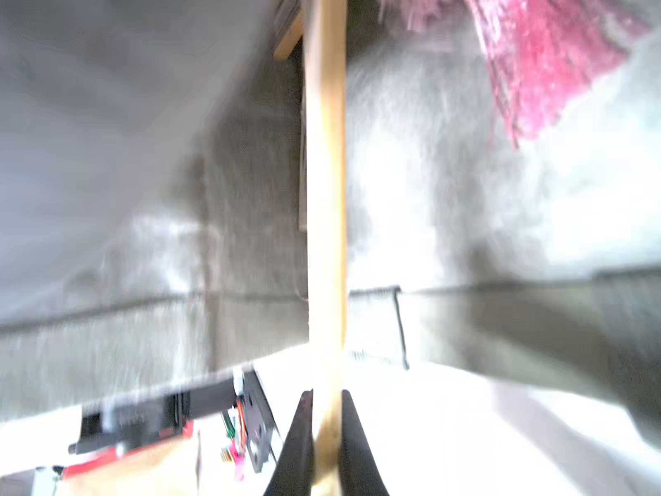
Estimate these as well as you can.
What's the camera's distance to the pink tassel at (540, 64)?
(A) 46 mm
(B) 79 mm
B

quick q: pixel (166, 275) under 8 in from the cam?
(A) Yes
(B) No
A

